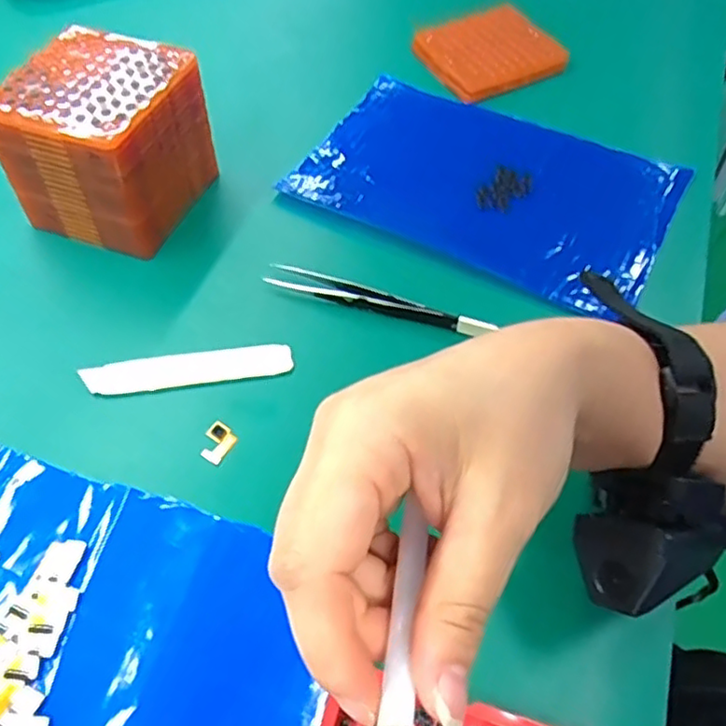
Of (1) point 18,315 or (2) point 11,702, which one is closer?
(2) point 11,702

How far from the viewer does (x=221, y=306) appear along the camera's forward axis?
0.352 meters

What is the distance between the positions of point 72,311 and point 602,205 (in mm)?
316

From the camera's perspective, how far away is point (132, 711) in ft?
0.802

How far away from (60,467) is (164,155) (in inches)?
6.92

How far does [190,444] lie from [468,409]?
175mm

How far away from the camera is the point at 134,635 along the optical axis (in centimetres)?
25.7

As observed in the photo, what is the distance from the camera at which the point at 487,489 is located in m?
0.165

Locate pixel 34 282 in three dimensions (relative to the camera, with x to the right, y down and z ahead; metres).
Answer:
(-0.181, -0.044, 0.354)

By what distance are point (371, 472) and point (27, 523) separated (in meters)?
0.198

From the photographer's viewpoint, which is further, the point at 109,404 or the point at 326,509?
the point at 109,404

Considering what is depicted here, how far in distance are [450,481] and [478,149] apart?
313 millimetres

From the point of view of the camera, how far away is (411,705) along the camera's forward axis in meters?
0.151

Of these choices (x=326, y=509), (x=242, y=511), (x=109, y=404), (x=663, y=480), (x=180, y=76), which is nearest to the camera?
(x=326, y=509)

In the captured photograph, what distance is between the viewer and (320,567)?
0.483 ft

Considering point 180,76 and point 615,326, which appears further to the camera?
point 180,76

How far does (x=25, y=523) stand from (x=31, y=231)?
18.2cm

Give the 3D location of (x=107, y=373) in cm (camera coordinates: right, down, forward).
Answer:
(-12.8, 0.5, 32.4)

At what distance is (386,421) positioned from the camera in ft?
0.531

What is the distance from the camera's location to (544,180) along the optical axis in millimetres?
410

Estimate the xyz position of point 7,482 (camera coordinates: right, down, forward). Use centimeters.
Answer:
(-16.2, 5.5, 29.4)

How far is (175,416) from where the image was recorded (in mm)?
311

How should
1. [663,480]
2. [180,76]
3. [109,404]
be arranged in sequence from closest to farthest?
[663,480] → [109,404] → [180,76]
